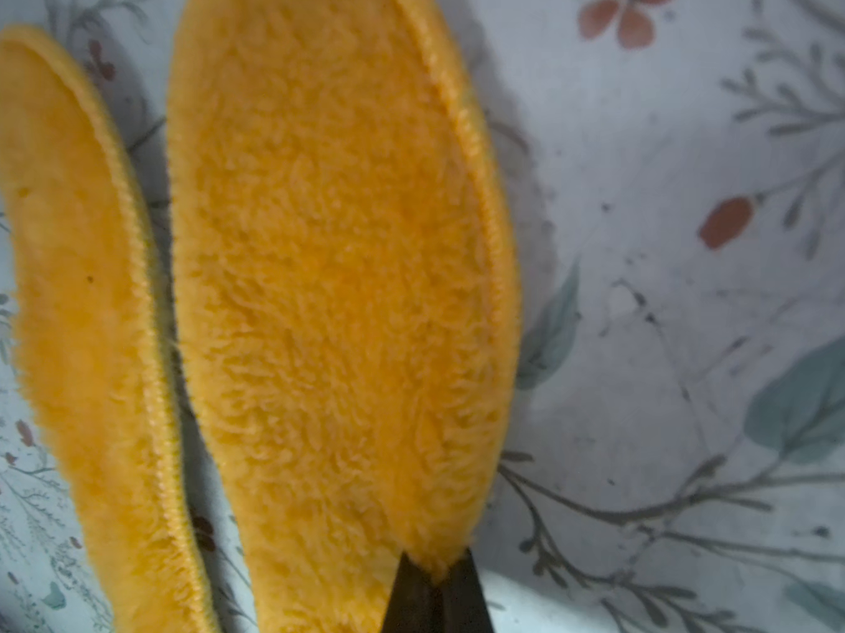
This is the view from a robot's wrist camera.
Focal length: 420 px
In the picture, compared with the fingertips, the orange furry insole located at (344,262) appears higher.
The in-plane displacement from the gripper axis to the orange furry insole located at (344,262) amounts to 2.0 cm to the left and 6.1 cm up.
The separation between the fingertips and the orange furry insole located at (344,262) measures 6.8 cm.
